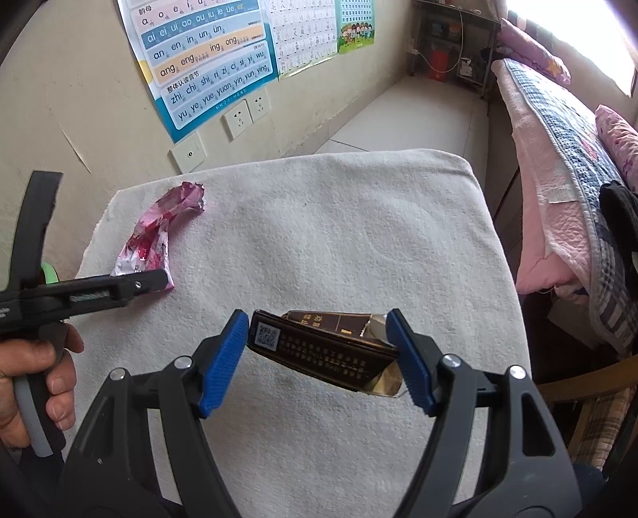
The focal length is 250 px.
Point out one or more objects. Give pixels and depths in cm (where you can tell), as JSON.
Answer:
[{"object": "dark cigarette box", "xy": [327, 351], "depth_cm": 10.2}, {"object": "wrapper", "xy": [160, 231], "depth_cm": 21.8}, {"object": "wooden chair", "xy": [590, 391]}]

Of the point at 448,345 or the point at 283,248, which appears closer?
the point at 448,345

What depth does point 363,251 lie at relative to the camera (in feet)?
0.70

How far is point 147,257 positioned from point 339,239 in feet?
0.65

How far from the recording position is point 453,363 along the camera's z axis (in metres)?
0.07

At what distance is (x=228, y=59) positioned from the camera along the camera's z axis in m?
0.45

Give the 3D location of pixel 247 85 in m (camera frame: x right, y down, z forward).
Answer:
(-0.194, -0.455, 0.545)

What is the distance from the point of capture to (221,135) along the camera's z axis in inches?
22.52

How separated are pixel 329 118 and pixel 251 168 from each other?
0.85 m

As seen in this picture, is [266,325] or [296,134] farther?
[296,134]

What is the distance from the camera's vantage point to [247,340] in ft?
0.39

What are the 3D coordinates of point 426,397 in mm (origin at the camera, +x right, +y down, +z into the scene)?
(35, 47, 62)

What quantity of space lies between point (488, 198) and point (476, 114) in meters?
0.96

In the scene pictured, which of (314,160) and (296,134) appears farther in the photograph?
(296,134)

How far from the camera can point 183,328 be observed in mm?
186

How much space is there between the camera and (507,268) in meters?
0.19

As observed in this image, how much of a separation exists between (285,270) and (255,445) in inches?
5.84

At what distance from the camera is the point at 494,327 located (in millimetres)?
163
